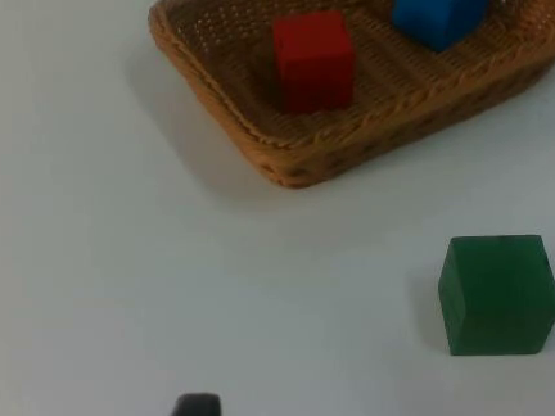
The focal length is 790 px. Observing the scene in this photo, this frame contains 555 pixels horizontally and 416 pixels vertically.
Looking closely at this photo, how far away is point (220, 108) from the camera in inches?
19.72

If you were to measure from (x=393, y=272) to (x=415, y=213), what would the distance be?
52mm

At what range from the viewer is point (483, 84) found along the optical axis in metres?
0.519

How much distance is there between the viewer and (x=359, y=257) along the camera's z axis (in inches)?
19.71

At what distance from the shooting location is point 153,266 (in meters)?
0.495

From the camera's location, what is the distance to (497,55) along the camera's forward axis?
1.733 feet

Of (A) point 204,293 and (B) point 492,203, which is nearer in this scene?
(A) point 204,293

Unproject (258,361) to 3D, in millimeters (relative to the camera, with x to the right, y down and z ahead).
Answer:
(-11, 88, 451)

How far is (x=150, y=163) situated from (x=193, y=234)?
7.4cm

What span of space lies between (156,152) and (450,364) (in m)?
0.253

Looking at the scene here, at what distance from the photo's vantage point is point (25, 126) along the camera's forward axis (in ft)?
1.909

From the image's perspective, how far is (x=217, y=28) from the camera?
602 millimetres

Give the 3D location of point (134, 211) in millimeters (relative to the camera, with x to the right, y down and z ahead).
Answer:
(-96, 2, 526)

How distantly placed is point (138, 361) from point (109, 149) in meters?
0.179

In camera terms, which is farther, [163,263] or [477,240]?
[163,263]

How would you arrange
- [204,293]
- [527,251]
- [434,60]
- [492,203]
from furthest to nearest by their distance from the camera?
[434,60] → [492,203] → [204,293] → [527,251]

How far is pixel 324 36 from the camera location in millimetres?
549

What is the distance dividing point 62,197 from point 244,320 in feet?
0.532

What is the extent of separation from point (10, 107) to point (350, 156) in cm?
26.4

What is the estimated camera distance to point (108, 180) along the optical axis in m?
0.545

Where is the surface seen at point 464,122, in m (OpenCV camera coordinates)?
(0.135, -0.062, 0.581)

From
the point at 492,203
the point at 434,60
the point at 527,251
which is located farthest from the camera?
the point at 434,60
